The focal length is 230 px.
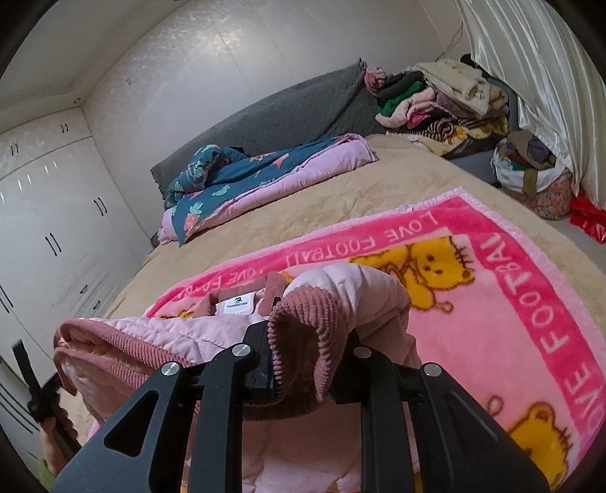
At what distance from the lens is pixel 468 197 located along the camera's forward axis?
1.526ft

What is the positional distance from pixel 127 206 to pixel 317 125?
2451 millimetres

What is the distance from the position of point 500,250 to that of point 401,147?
2.993ft

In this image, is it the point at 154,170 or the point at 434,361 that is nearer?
the point at 434,361

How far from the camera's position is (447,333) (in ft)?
0.847

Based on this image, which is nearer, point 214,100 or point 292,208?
point 292,208

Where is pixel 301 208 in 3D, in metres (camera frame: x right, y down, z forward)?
(0.001, -0.157, 0.903)

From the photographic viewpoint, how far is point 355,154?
3.395 feet

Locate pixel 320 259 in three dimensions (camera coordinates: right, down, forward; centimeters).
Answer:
(4.2, 2.5, 52.4)

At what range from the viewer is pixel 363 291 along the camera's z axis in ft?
0.296

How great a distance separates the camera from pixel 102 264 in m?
1.778

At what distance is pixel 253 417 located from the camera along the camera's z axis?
0.079 meters

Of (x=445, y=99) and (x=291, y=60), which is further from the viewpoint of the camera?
(x=291, y=60)

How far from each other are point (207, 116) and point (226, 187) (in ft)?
3.726

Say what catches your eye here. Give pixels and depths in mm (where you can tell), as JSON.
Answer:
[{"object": "cuff", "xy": [307, 322], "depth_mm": 73}, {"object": "blanket", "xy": [511, 322]}]

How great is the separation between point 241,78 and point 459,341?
228.2 cm

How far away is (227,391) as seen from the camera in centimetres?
5.6

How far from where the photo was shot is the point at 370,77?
135.2 centimetres
